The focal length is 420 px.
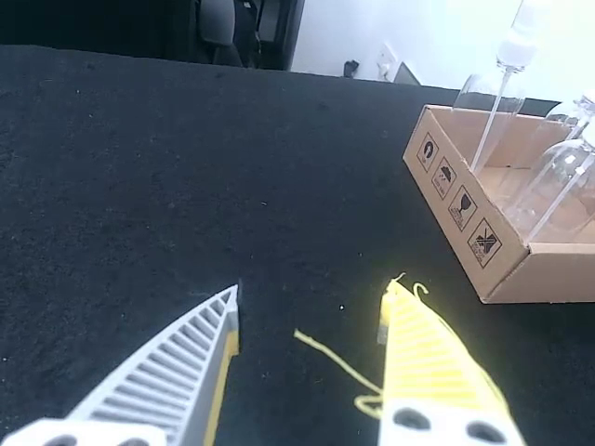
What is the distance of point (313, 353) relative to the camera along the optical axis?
220 millimetres

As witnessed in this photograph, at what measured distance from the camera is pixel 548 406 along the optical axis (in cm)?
22.1

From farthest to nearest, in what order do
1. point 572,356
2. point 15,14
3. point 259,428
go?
point 15,14
point 572,356
point 259,428

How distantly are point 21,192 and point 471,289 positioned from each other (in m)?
0.287

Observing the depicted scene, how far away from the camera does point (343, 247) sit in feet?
0.901

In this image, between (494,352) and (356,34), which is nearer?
(494,352)

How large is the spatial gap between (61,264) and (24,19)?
478mm

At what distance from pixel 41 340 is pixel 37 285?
0.108ft

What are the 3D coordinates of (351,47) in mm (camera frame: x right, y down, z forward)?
(258, -685, 1708)

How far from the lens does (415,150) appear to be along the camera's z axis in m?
0.339

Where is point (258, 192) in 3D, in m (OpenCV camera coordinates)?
(-0.020, -0.018, 0.298)

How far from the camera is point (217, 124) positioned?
0.347 meters

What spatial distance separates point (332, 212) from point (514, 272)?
118 millimetres

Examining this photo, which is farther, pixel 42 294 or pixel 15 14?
pixel 15 14

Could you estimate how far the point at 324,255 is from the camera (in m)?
0.268

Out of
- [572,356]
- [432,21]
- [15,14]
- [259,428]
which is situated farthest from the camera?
[432,21]

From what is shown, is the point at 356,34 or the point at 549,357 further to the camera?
the point at 356,34

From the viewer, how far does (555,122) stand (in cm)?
29.7

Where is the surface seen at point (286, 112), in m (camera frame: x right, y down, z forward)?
(-0.001, -0.094, 0.376)

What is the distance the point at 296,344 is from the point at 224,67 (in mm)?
294

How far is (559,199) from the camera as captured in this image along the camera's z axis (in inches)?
10.31

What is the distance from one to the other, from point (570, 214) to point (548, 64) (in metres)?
0.854

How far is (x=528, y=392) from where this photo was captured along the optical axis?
225mm
